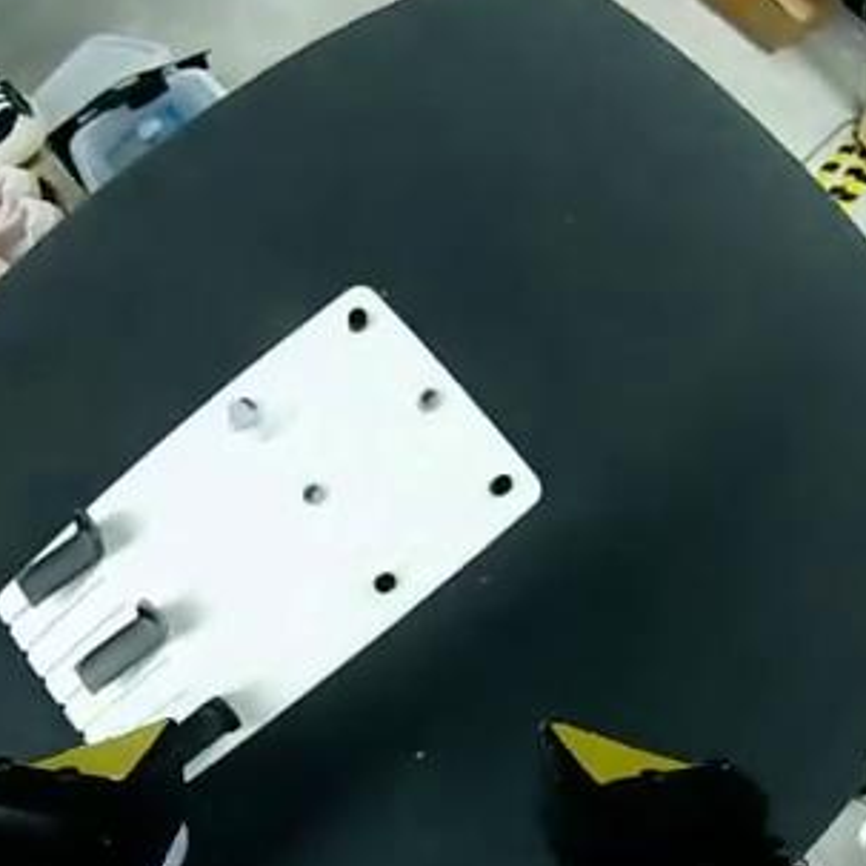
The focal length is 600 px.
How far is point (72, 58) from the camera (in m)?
1.193
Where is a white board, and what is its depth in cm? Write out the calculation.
Pixel: (267, 518)
Edge pixels: (168, 434), (349, 655)
Apparent size = √((349 - 168)² + (655 - 434)²) = 286 px
Real size ≈ 15.9 cm
Distance = focal length × real size / apparent size = 600 × 15.9 / 286 = 33.4 cm
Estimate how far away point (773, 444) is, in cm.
32.7
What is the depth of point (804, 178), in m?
0.342
